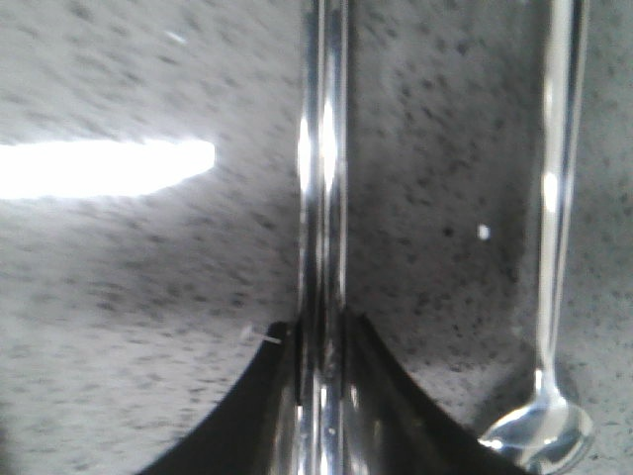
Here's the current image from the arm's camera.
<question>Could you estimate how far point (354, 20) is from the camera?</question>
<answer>3.9 in.</answer>
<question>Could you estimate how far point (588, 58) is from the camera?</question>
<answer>4.2 in.</answer>
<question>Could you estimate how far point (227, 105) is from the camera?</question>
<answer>4.1 in.</answer>
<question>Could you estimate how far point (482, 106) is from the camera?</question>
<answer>4.2 in.</answer>
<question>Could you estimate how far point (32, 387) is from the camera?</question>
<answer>4.9 in.</answer>
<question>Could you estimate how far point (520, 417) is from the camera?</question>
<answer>5.5 in.</answer>
